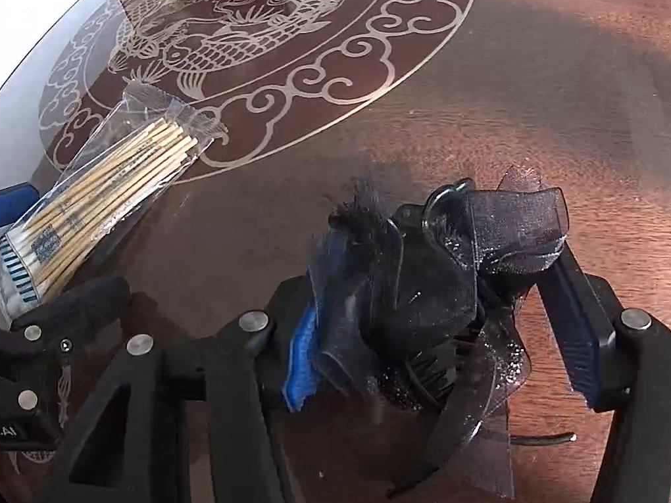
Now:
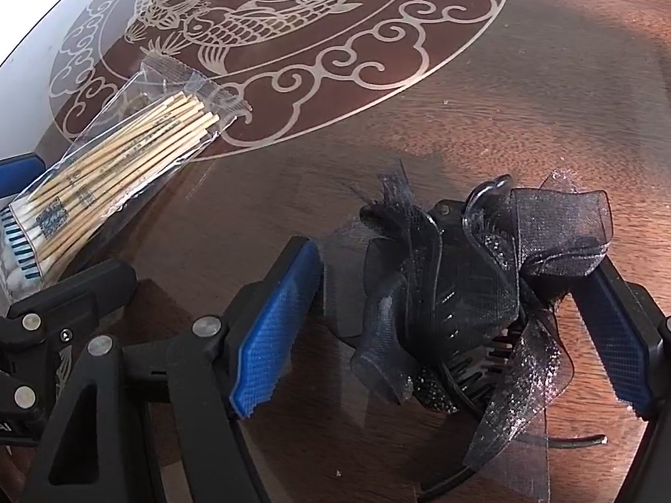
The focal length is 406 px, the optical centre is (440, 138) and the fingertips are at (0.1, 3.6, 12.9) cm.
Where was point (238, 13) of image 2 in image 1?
[213, 38]
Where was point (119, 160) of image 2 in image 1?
[106, 187]
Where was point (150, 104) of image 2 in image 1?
[133, 131]
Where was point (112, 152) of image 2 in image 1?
[99, 179]
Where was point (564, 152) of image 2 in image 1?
[528, 152]
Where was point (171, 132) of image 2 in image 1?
[153, 157]
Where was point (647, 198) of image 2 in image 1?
[615, 192]
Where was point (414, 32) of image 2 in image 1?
[381, 46]
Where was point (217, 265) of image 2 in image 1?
[203, 278]
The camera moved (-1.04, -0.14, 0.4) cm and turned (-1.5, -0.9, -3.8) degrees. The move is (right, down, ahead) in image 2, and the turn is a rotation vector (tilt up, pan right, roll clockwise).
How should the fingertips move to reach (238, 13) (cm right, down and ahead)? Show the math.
Same point in image 1: (213, 38)
Lens distortion: too large to triangulate
Estimated depth: about 20.8 cm
Right of the camera: about -11.8 cm
Down from the camera: about -7.3 cm
From the fingertips = (right, down, depth) - fingertips = (-11.8, -7.3, 20.8) - (0.1, 3.6, 12.9) = (-11.9, -10.9, 7.9) cm
Between the fingers? no
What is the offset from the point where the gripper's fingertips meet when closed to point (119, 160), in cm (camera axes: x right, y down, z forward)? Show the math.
Same point in image 1: (106, 187)
Lens distortion: too large to triangulate
Estimated depth: about 12.3 cm
Right of the camera: about -12.7 cm
Down from the camera: about 0.9 cm
From the fingertips = (right, down, depth) - fingertips = (-12.7, 0.9, 12.3) - (0.1, 3.6, 12.9) = (-12.8, -2.7, -0.6) cm
Between the fingers? no
